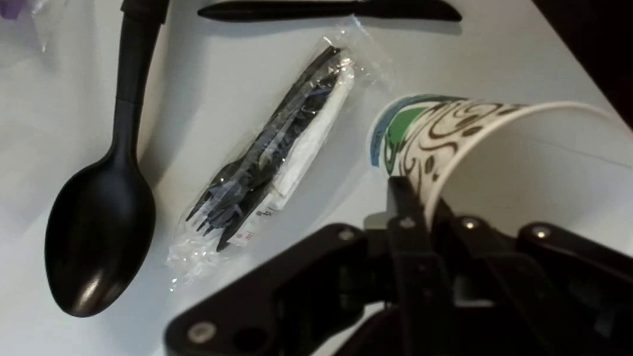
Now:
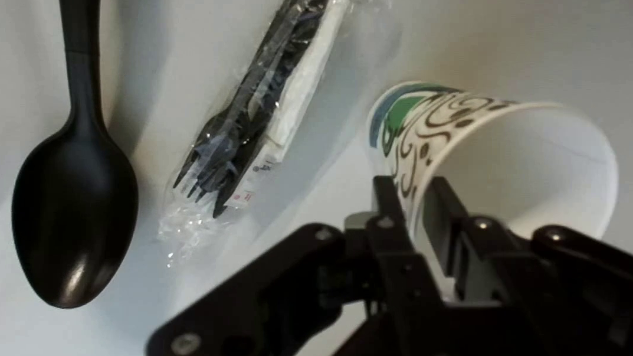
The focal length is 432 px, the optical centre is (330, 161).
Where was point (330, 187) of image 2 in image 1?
hidden
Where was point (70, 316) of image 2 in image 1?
[74, 326]
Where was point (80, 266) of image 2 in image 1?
[95, 280]
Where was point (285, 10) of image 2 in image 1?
[300, 84]
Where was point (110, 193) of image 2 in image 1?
[131, 219]
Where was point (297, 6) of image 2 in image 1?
[310, 83]
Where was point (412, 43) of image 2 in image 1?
hidden
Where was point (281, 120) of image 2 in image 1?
[286, 174]
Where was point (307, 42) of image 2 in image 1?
[314, 112]
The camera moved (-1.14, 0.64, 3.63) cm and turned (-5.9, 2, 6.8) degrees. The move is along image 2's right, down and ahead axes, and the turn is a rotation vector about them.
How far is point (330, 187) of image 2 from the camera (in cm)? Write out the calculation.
Same point in image 1: hidden, so can't triangulate
Estimated depth: about 27.8 cm
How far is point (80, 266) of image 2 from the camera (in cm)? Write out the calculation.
Same point in image 1: (95, 280)
Lens distortion: small
Corrected for the turn = (95, 280) rotated by (5.9, -2, -6.8) degrees = (95, 263)
Parallax in x = 95 - 80 = 15 px
Pixels from centre = 95 - 330 = -235 px
Depth = (focal length * move right - pixels from centre * move ahead) / parallax = (432 * (-1.14) - (-235) * 3.63) / 15 = (-492.48 - (-853.05)) / 15 = 360.57 / 15 = 24.0 cm
